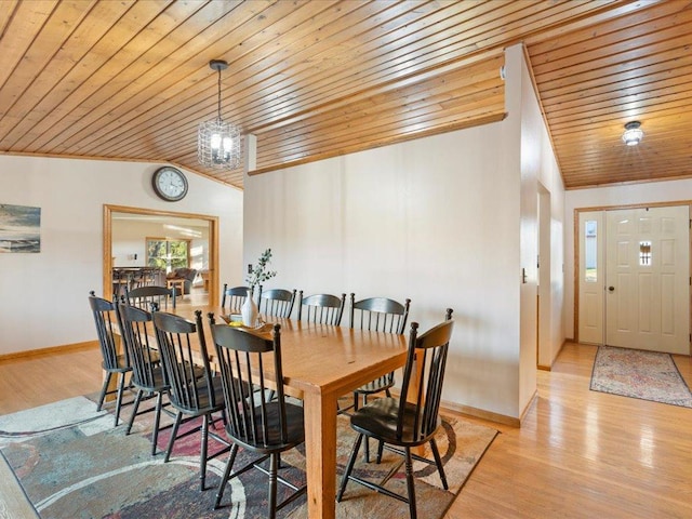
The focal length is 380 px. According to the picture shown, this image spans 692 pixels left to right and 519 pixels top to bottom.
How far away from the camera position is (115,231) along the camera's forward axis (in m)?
11.4

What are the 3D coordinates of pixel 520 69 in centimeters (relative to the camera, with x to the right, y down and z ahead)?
(127, -138, 276)

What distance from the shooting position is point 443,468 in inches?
87.7

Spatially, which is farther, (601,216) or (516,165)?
(601,216)

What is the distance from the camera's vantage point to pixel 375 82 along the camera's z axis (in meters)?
3.27

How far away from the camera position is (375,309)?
287 cm

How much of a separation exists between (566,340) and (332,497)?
17.0 feet

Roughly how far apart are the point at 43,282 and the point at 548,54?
6.07m

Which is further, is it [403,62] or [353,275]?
[353,275]

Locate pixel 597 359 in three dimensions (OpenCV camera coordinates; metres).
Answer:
(3.07, 1.22, 4.65)

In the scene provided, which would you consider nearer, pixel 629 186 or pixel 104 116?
pixel 104 116

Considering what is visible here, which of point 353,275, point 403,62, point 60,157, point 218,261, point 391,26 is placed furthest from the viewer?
point 218,261

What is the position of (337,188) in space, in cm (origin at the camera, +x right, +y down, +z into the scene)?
(-8, -72, 386)

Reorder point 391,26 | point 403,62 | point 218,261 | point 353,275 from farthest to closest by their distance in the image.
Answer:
point 218,261 → point 353,275 → point 403,62 → point 391,26

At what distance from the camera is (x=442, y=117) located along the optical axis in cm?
386

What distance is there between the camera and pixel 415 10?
2.26 metres

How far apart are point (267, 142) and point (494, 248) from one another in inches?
131

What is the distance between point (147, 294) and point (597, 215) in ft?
19.1

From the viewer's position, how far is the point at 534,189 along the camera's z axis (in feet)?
10.7

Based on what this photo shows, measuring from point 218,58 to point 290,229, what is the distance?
75.0 inches

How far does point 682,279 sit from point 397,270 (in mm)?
4108

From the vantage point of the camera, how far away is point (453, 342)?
3127 mm

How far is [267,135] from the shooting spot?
4.81m
